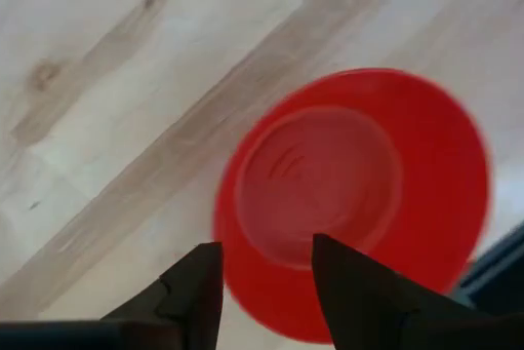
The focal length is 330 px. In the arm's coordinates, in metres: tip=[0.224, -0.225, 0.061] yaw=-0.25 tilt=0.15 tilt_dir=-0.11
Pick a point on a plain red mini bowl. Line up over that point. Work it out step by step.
Plain red mini bowl: at (357, 167)
Where the gripper would land: (236, 190)
Offset right in the picture ≈ 0.059 m
Offset up in the picture ≈ 0.010 m
Picture right, in the arm's axes = (cos(yaw), sin(yaw)) = (cos(-0.25), sin(-0.25)) = (0.969, -0.247)
Picture up, in the arm's axes = (-sin(yaw), cos(yaw)) = (0.247, 0.969)
Move = offset right × picture right + offset up × picture up = 0.059 × (0.969, -0.247) + 0.010 × (0.247, 0.969) = (0.060, -0.005) m
Target = tip + move = (0.224, -0.225) + (0.060, -0.005) = (0.284, -0.230) m
Distance to move = √(0.060² + (-0.005)²) = 0.060 m
Already lined up (within 0.02 m)? 0.060 ≥ 0.02, so no
